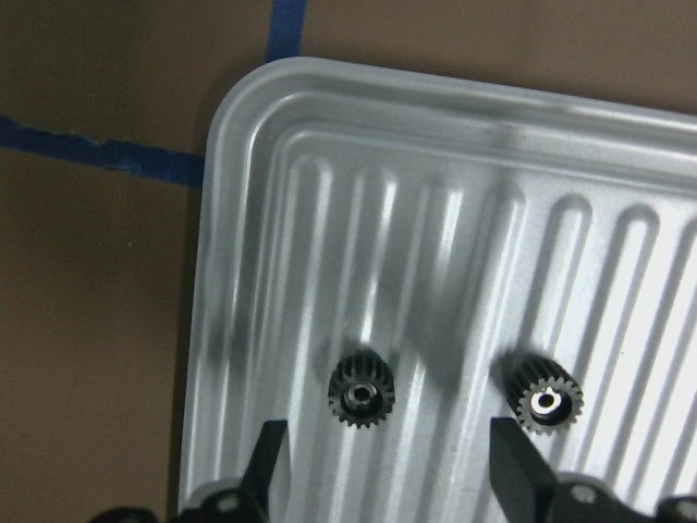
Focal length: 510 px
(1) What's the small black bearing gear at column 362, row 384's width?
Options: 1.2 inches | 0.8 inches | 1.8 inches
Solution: 0.8 inches
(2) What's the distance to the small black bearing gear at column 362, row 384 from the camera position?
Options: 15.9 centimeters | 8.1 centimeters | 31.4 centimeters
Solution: 15.9 centimeters
